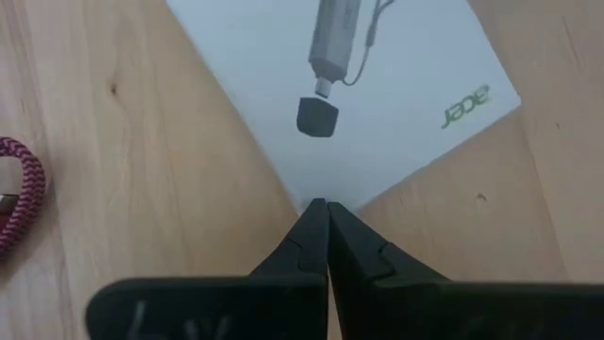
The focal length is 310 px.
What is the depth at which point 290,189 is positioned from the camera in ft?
0.362

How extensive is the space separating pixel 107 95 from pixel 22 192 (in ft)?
0.148

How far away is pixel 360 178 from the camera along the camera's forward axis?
0.112 metres

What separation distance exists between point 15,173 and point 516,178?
191 millimetres

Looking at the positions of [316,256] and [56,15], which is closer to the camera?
[316,256]

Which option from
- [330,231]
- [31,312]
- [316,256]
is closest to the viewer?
[316,256]

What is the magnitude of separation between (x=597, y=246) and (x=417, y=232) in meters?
0.071

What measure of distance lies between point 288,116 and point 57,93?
9.0cm

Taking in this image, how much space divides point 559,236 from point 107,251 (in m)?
0.171

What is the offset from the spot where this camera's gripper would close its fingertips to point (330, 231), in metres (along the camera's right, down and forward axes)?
(-0.002, 0.000, -0.022)

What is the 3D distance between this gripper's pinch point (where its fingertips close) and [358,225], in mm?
25

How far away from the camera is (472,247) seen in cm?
11.5

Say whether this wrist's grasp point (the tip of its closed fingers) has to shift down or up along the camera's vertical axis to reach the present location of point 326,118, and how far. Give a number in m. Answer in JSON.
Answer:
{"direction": "up", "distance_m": 0.037}

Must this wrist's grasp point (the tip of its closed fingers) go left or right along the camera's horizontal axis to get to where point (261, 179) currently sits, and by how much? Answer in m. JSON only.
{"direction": "left", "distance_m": 0.025}

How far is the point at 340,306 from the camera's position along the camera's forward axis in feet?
0.273

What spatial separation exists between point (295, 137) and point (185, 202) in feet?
0.156

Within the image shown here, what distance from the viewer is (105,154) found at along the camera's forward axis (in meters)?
0.114

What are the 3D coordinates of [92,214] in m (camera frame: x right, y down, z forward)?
(-0.078, 0.017, 0.113)

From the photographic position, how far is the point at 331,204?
0.329ft

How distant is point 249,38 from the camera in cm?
11.0

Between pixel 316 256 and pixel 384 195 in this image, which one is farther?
pixel 384 195

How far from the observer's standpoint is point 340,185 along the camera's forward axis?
4.37 inches

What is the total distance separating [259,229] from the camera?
11.3 cm

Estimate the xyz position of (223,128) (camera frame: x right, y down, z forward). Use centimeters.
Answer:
(-2.9, -1.5, 11.5)

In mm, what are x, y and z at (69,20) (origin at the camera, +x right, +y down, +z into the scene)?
(-90, -58, 118)

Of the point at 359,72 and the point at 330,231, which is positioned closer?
the point at 330,231

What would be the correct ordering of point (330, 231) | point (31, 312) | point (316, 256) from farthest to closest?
point (31, 312), point (330, 231), point (316, 256)
